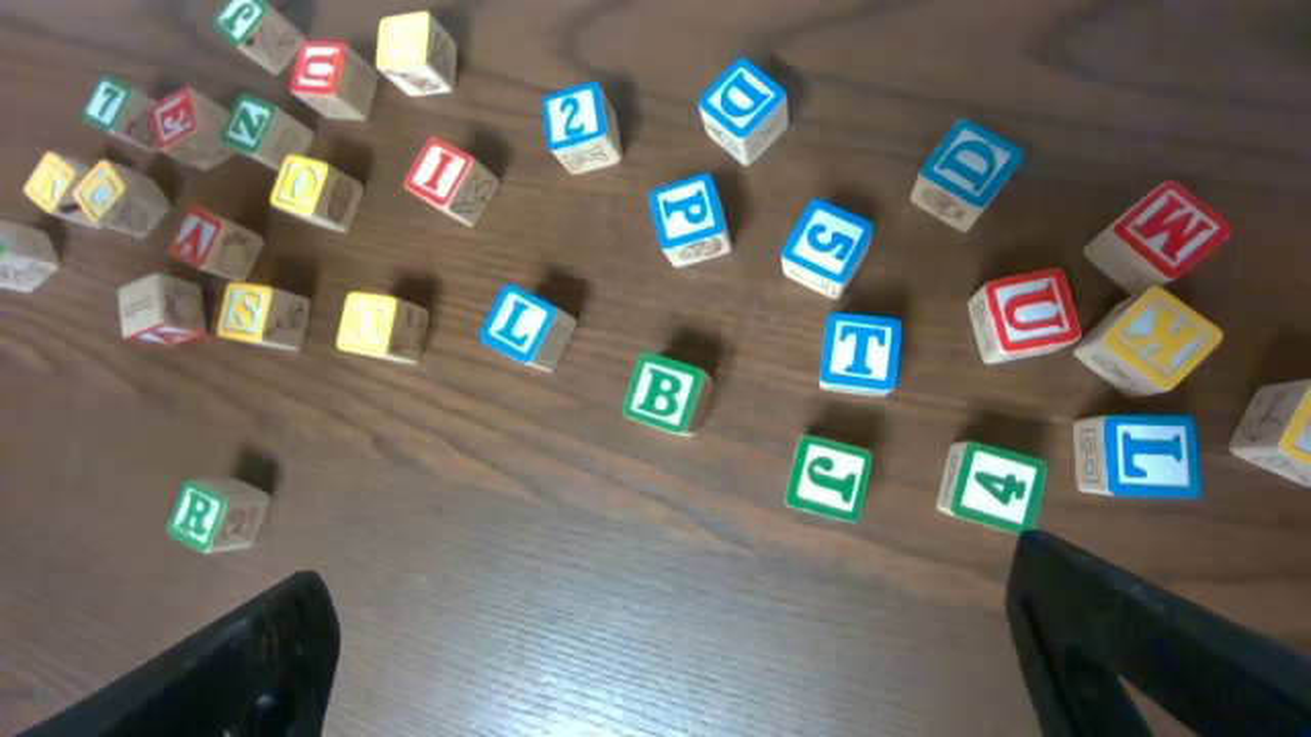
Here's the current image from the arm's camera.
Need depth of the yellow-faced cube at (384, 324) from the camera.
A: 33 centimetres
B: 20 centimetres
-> A: 33 centimetres
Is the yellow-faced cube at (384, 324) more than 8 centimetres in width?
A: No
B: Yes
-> A: No
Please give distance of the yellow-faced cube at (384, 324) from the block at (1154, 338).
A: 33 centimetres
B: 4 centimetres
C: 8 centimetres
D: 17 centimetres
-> A: 33 centimetres
